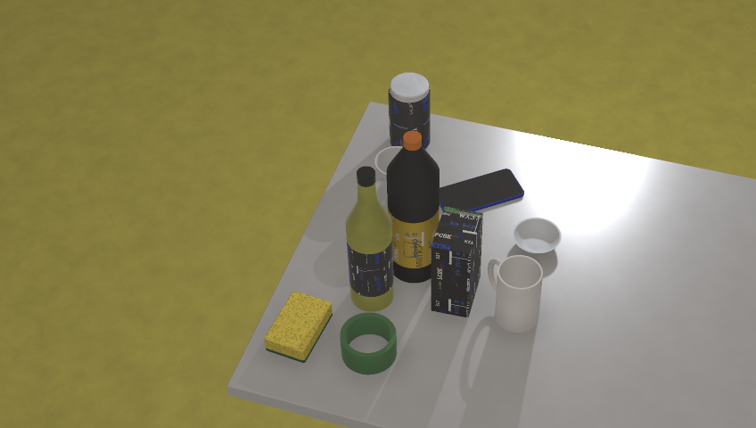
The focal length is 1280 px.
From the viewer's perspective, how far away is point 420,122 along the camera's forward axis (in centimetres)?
240.8

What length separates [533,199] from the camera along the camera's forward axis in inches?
93.52

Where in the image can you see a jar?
[409,108]

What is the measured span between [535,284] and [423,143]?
1.561 feet

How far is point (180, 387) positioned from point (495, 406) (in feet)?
4.153

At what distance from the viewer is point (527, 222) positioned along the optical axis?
2.309 m

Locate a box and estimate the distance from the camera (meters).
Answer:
(456, 261), 2.089 meters

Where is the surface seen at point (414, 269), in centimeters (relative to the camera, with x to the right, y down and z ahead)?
(6.3, 9.7, 221.8)

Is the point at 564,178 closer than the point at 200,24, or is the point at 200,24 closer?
the point at 564,178

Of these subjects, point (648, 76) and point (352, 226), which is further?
point (648, 76)

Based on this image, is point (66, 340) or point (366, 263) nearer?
point (366, 263)

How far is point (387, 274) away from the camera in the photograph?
7.053ft

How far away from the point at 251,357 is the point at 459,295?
1.195 feet

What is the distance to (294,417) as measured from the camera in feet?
10.029

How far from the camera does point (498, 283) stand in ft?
6.917

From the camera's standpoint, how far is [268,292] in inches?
131.02

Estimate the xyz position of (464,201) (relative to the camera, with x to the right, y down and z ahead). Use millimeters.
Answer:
(159, -22, 2365)

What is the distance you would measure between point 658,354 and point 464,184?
0.500m

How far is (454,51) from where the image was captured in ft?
13.036
